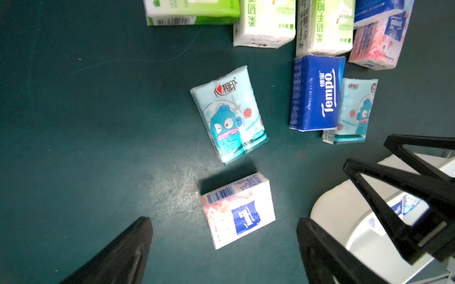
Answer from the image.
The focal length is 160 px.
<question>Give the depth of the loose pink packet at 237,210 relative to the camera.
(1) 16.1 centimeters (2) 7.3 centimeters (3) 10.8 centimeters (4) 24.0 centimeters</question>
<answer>1</answer>
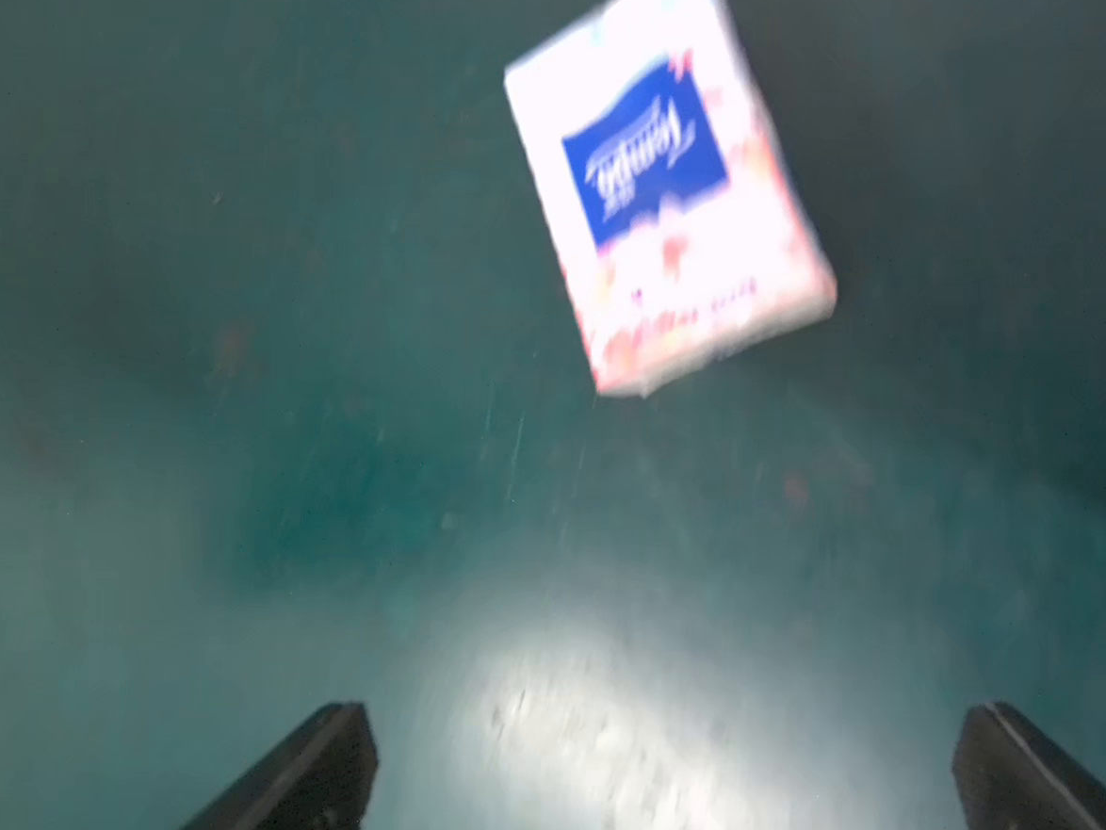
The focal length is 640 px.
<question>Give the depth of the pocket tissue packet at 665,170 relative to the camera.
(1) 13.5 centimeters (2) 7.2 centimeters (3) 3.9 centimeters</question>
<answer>1</answer>
